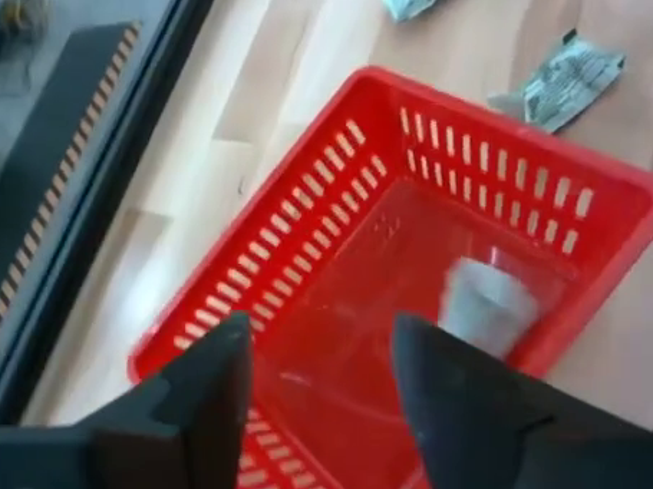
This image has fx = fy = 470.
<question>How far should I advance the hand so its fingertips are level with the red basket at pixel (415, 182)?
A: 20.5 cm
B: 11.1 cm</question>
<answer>B: 11.1 cm</answer>
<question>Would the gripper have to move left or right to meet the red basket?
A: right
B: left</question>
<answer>A: right</answer>
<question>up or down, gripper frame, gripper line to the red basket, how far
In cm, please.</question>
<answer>Up: 1.3 cm</answer>
